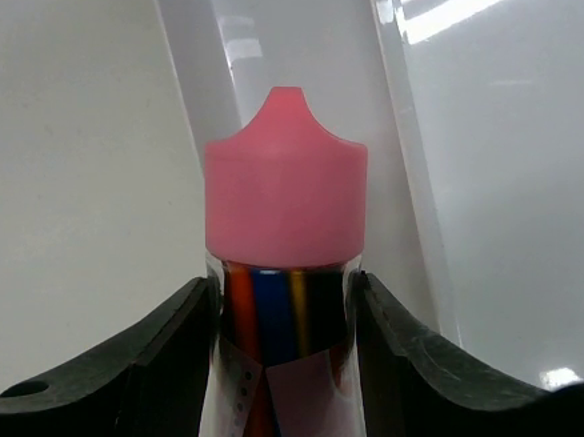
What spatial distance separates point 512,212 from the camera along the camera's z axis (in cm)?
19.6

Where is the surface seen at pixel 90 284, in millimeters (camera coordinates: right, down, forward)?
(-109, 36, 286)

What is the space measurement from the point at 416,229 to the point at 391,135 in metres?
0.039

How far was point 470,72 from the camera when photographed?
7.57 inches

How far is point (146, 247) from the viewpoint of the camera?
0.876 ft

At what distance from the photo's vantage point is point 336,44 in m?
0.209

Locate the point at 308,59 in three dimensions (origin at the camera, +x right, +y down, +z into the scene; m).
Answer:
(0.007, -0.065, 0.215)

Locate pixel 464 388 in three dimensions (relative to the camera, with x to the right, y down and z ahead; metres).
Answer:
(0.023, 0.023, 0.070)

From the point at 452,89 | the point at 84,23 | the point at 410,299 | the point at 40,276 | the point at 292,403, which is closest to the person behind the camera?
the point at 292,403

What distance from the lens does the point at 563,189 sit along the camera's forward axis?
18.8 cm

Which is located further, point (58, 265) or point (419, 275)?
point (58, 265)

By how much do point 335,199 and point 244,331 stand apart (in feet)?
0.125

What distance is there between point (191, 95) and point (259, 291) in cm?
10.8

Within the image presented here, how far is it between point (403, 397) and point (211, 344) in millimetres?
72

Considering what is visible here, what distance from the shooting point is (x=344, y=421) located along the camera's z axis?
0.134 meters

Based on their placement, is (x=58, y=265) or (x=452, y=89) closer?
(x=452, y=89)

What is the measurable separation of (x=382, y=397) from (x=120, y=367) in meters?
0.048

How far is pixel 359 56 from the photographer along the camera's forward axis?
0.206 meters

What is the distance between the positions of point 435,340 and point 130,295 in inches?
8.43

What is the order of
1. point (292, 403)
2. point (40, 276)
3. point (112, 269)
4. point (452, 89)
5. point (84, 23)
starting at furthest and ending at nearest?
point (40, 276) → point (112, 269) → point (84, 23) → point (452, 89) → point (292, 403)

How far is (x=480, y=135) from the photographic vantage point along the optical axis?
0.195 meters

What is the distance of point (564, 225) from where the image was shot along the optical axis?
7.47 inches
